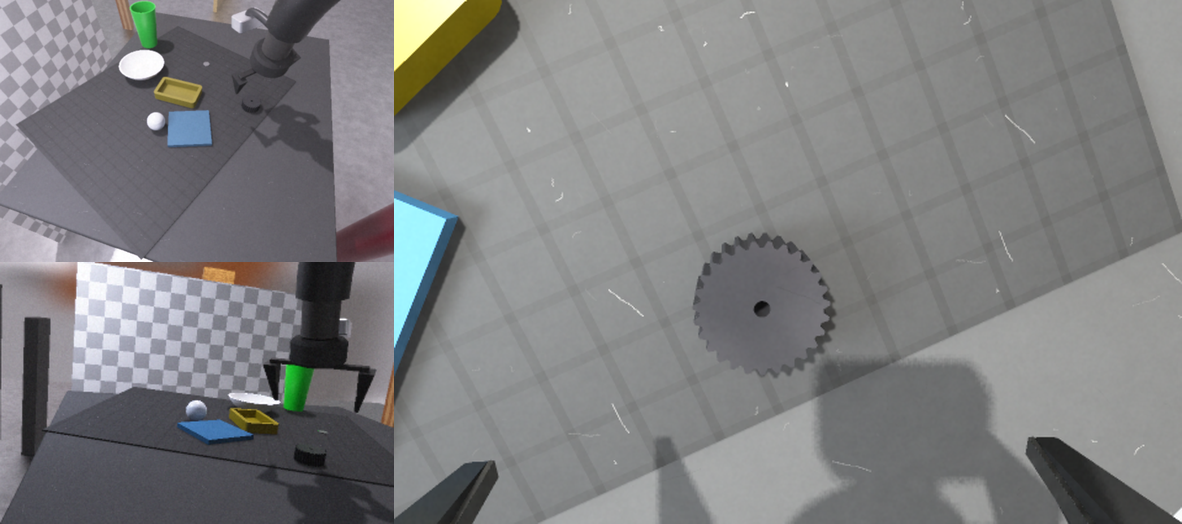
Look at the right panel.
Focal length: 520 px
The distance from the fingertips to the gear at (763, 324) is 66 millimeters.
